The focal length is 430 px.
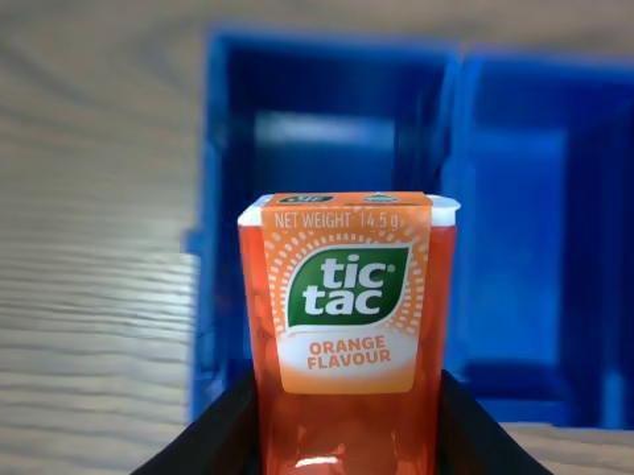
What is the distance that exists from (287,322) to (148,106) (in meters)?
0.214

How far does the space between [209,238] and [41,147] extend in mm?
149

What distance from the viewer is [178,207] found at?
0.797 feet

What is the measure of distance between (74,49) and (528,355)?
12.26 inches

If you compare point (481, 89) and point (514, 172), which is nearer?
point (481, 89)

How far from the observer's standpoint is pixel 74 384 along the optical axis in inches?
9.35

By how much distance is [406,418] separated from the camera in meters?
0.073

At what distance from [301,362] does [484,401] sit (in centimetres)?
17.8

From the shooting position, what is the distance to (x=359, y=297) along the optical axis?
0.070 meters

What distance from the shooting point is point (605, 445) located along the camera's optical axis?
24.4 cm

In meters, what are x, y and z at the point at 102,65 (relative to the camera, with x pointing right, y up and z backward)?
(-0.120, 0.096, -0.245)

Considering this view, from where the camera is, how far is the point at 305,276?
7.0 centimetres

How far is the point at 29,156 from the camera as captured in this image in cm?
24.2

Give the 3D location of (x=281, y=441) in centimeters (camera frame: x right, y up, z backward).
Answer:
(-0.6, -3.6, -7.6)

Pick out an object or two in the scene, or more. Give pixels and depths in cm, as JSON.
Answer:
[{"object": "orange candy box", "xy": [349, 329], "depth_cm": 7.1}]

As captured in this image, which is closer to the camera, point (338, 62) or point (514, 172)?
point (338, 62)

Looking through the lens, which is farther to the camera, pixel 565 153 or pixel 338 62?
pixel 565 153

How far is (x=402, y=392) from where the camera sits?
0.237 ft
